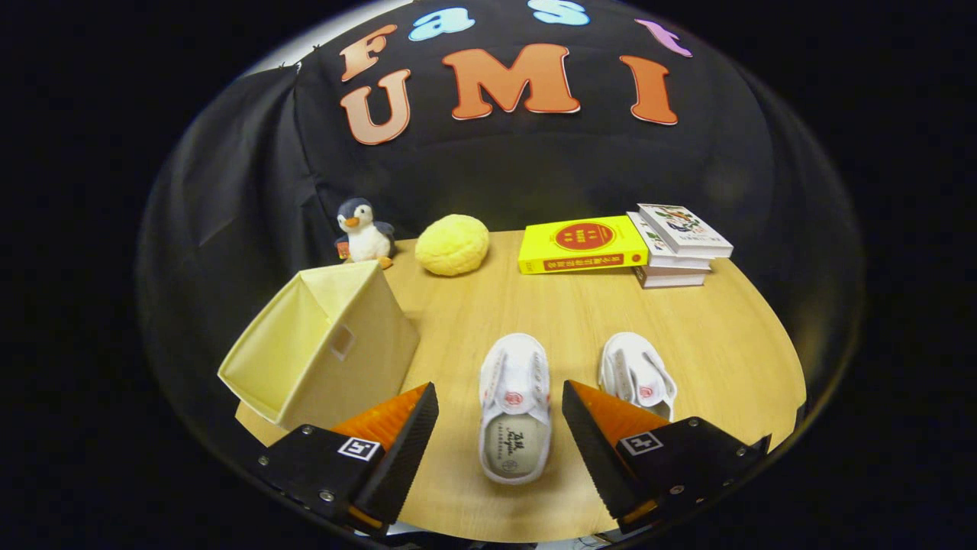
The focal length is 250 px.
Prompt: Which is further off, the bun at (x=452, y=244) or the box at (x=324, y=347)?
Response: the bun

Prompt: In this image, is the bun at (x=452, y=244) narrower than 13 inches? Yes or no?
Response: yes

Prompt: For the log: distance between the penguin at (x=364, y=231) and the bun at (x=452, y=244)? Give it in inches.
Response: 10.8 inches

